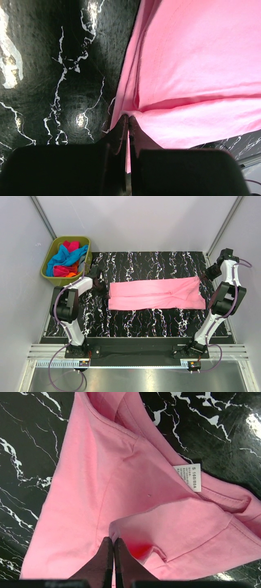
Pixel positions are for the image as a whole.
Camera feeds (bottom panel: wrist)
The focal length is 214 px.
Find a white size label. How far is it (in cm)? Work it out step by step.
Pixel: (188, 477)
Endpoints: (187, 464), (192, 490)
Apparent size = √((192 - 187)² + (490 - 464)²) = 26 px
Actual size ≈ 2.8 cm
Distance from the camera = focal length · actual size / apparent size = 214 · 2.8 / 26 = 23.0 cm
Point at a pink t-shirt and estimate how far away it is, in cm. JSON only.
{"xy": [120, 490], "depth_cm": 25.2}
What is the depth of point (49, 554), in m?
0.42
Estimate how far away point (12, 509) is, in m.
0.37
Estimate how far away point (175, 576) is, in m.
0.30
